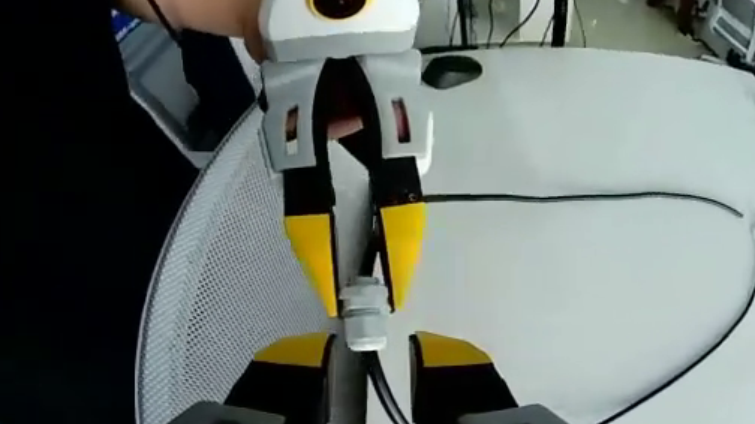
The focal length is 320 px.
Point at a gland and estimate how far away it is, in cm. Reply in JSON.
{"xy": [364, 316], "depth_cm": 12.3}
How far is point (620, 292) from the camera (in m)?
0.233
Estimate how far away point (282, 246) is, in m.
0.288
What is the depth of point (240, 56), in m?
0.555
